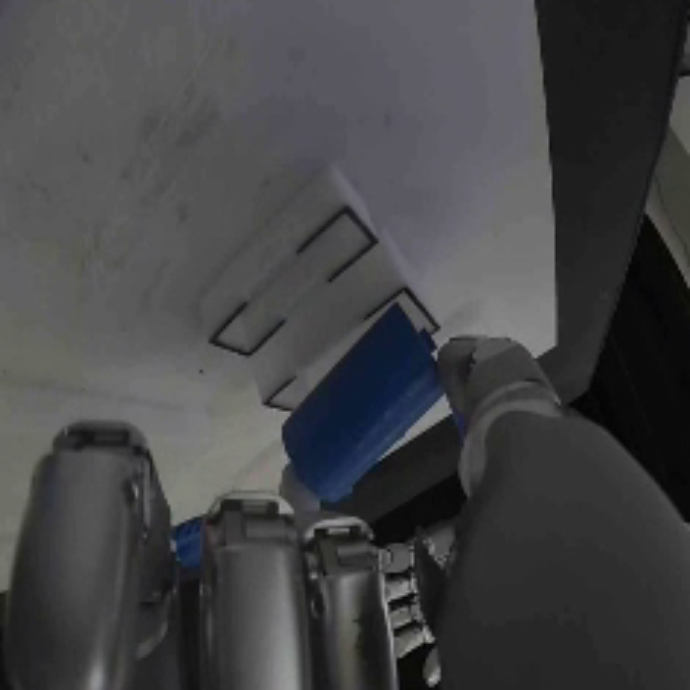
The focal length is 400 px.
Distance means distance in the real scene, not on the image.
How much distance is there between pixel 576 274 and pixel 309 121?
20.5cm

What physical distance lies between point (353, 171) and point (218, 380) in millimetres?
91

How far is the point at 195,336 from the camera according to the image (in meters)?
0.139

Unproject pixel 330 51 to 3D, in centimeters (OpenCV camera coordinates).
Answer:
(-0.5, -5.3, 8.4)

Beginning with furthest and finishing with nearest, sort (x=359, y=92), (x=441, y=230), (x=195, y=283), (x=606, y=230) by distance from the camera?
(x=606, y=230) > (x=441, y=230) > (x=195, y=283) > (x=359, y=92)

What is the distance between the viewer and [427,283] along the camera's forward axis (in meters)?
0.171

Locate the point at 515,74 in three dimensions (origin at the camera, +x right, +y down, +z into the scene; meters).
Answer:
(0.046, -0.066, 0.104)

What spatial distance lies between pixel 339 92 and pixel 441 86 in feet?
0.093

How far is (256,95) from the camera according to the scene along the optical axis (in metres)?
0.086

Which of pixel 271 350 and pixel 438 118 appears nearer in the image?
pixel 438 118

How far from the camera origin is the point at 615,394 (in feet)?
3.823

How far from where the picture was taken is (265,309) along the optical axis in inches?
4.94

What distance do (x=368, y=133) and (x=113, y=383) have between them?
0.110 metres

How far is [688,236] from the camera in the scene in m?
1.055

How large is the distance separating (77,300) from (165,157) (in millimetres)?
44

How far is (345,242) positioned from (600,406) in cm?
139.6

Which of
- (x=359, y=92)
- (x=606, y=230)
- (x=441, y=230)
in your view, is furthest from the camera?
(x=606, y=230)

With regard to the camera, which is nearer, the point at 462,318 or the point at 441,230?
the point at 441,230

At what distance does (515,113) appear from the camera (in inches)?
4.51

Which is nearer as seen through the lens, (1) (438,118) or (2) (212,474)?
(1) (438,118)

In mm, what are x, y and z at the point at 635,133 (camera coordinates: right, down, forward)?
(121, -83, 140)

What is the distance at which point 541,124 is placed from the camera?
0.401 ft

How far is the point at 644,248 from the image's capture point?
1.174 m
